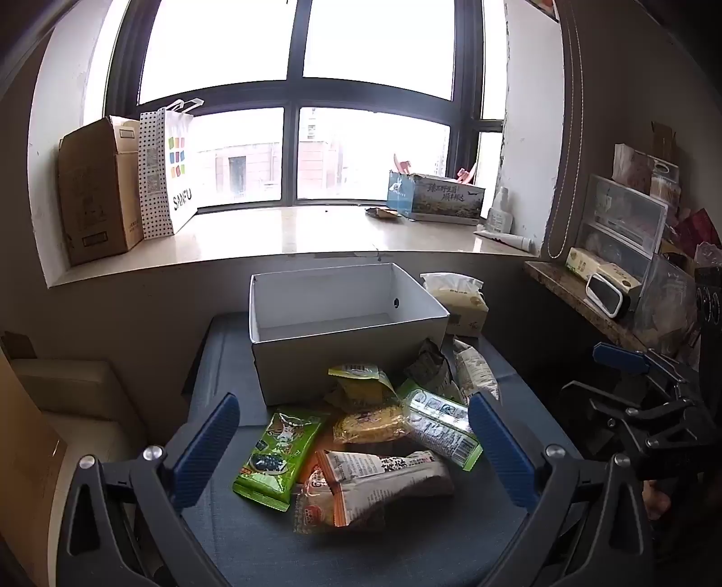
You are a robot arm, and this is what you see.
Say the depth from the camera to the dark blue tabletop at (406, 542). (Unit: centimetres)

22.6 cm

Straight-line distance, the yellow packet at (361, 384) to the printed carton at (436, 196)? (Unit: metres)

0.774 m

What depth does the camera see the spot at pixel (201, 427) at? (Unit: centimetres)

7.8 cm

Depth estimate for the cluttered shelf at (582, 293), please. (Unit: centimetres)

56.4 cm

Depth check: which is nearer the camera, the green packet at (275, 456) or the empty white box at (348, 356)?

the green packet

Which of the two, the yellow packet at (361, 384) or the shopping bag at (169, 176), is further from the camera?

the shopping bag

